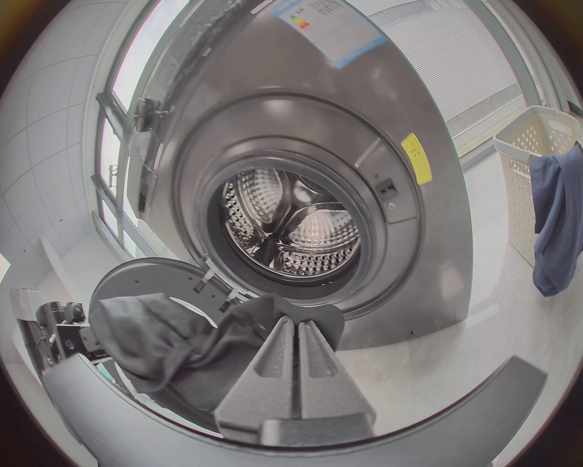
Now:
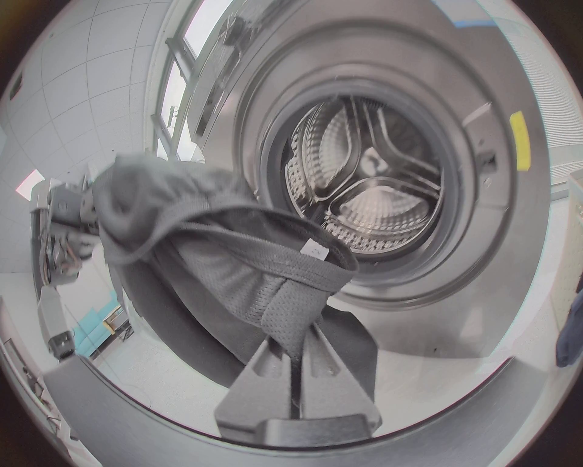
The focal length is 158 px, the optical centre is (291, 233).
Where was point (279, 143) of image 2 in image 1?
[213, 209]
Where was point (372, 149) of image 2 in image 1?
[299, 182]
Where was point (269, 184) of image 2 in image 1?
[216, 246]
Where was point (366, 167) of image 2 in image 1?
[301, 196]
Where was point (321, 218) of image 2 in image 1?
[275, 250]
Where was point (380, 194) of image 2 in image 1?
[319, 216]
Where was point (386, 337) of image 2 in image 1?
[364, 337]
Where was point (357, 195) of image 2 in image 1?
[300, 222]
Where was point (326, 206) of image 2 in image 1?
[276, 239]
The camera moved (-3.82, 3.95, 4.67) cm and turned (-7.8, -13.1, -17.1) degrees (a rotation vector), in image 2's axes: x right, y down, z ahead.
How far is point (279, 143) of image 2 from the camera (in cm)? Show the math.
In image 1: (213, 209)
Lens distortion: too large to triangulate
Estimated depth ≈ 24.9 cm
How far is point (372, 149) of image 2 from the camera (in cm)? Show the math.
In image 1: (299, 182)
Lens distortion: too large to triangulate
Estimated depth ≈ 37.4 cm
